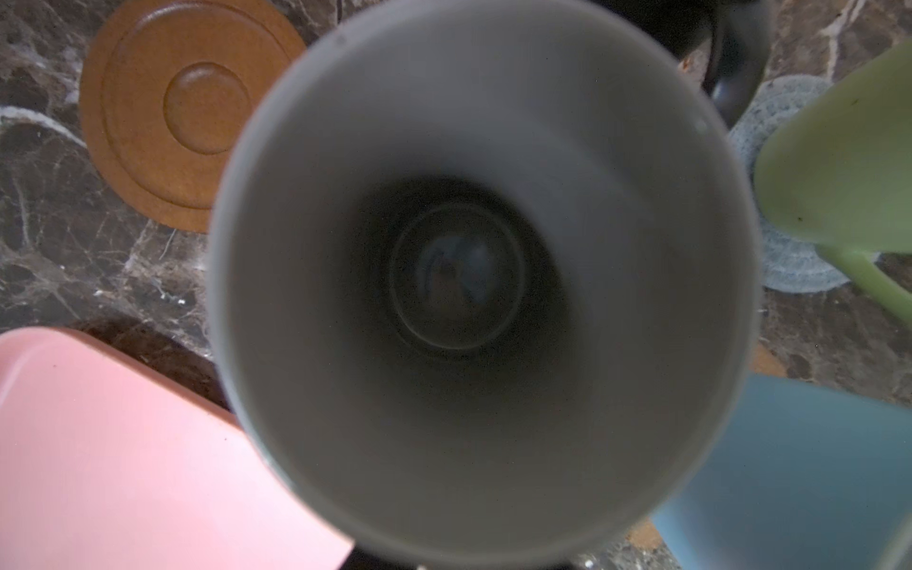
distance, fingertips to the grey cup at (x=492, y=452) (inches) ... 1
